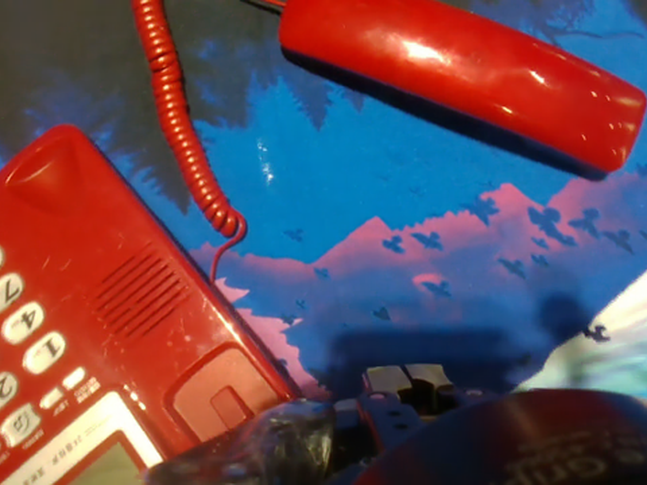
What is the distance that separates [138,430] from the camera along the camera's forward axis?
285 millimetres

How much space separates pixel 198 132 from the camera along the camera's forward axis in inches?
13.39

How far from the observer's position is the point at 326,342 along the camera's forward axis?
344mm

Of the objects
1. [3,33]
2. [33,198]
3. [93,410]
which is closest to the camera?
[93,410]

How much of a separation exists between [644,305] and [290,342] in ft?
0.657

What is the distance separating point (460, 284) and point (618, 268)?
8.9 centimetres

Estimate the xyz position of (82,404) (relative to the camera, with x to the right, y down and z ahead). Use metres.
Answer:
(-0.115, 0.078, 0.289)

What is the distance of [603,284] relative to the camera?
0.350m

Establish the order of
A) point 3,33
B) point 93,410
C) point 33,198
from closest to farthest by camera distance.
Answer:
1. point 93,410
2. point 33,198
3. point 3,33

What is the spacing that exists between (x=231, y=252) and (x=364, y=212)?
0.258 feet

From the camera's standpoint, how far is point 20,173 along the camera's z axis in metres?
0.312

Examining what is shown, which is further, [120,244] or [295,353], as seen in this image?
[295,353]

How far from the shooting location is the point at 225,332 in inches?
11.75

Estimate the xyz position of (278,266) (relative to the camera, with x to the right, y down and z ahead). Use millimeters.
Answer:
(-25, 13, 343)

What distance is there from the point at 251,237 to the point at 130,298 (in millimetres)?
76

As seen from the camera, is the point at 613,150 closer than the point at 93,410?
No

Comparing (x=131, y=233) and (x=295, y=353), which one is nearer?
(x=131, y=233)

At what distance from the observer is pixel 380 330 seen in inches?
13.59

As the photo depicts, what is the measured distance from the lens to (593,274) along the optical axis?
1.148 feet

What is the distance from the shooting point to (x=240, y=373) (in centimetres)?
29.8

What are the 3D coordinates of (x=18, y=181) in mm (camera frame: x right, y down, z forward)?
(-158, -32, 311)

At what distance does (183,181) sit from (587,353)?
246 millimetres

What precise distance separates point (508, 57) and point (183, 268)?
19.3 centimetres
